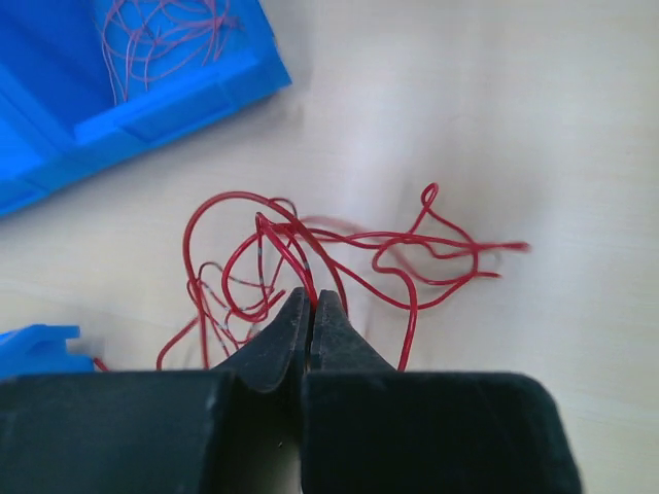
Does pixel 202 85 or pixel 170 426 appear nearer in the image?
pixel 170 426

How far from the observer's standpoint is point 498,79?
0.875 feet

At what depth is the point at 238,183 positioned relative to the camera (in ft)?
0.942

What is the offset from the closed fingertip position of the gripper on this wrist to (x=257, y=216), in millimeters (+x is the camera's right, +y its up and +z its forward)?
(-42, 39, 107)

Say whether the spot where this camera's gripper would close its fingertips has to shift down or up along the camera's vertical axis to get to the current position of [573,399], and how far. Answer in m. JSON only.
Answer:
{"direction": "down", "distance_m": 0.066}

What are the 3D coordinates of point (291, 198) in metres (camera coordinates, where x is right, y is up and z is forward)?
(-0.028, 0.038, 0.278)

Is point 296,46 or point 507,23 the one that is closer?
point 507,23

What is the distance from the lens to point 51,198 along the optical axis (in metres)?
0.314

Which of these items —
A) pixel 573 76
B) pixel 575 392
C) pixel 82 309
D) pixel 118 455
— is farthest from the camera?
pixel 82 309

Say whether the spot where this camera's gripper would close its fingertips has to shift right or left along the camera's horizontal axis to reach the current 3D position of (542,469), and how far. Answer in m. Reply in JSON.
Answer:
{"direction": "right", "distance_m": 0.021}

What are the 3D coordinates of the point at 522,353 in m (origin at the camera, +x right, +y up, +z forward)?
(0.111, -0.059, 0.233)

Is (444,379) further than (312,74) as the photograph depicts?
No

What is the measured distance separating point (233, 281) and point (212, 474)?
245 millimetres

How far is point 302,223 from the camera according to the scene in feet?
0.886

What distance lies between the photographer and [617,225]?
0.236 m

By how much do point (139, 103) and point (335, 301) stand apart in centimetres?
20.0

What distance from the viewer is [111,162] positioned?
0.279m

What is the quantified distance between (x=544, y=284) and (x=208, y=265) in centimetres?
21.6

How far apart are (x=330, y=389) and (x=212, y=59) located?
1.082 ft

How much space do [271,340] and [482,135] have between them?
8.78 inches

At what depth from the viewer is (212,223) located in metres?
0.285

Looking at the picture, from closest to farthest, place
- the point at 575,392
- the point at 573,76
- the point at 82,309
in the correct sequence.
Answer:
the point at 575,392, the point at 573,76, the point at 82,309

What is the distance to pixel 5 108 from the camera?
0.228 m

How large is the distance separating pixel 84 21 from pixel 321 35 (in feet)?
0.621

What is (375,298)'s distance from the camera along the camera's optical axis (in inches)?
10.01

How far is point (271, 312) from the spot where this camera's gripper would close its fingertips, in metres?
0.123

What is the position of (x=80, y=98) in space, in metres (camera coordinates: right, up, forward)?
(-0.171, 0.105, 0.271)
